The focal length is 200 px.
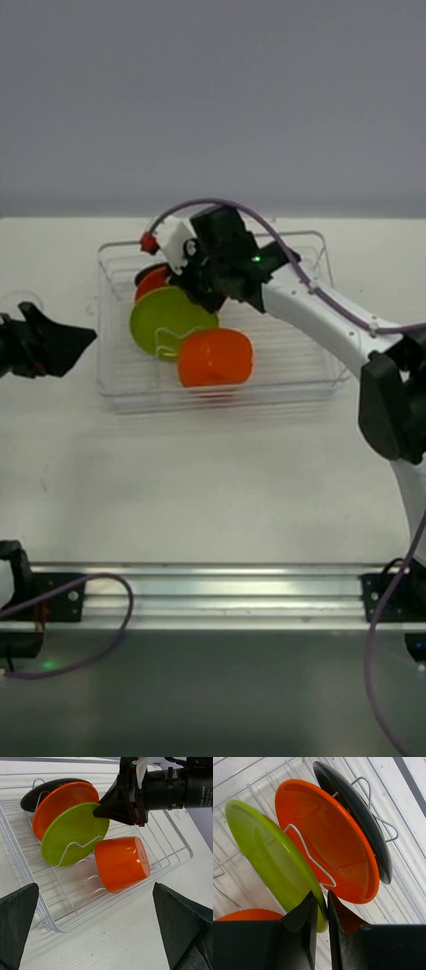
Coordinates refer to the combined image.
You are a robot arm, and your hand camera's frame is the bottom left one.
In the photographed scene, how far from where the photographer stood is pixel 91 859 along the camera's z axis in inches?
18.57

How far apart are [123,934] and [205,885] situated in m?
0.402

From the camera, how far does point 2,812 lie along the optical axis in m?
0.281

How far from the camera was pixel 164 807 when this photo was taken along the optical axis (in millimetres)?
284

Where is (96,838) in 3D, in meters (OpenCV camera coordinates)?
(-0.020, -0.051, 0.403)

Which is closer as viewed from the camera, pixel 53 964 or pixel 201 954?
pixel 201 954

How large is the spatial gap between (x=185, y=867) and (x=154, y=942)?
304 mm

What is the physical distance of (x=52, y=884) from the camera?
394 mm

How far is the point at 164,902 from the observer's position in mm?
122

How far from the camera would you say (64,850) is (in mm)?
376

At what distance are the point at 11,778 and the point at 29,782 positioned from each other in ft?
0.125

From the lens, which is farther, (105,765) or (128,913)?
(105,765)

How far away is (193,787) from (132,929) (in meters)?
0.321

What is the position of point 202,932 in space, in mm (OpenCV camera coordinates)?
(36, 26, 73)

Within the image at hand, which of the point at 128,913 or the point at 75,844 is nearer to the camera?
the point at 75,844

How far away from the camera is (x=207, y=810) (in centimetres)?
82.3

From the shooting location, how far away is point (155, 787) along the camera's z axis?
0.267 meters

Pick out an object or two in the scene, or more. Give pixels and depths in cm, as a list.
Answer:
- black plate (48, 787): 33.3 cm
